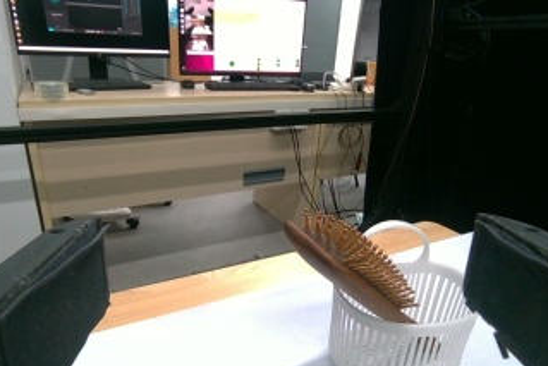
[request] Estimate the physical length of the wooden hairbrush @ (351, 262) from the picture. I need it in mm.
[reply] ~109mm
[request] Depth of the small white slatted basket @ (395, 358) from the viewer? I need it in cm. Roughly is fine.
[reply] ~32cm
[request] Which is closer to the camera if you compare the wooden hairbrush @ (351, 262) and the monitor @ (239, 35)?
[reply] The wooden hairbrush
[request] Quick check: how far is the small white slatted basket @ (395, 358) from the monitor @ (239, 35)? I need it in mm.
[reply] ~1671mm
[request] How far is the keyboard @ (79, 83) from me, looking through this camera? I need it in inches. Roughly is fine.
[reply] ~59in
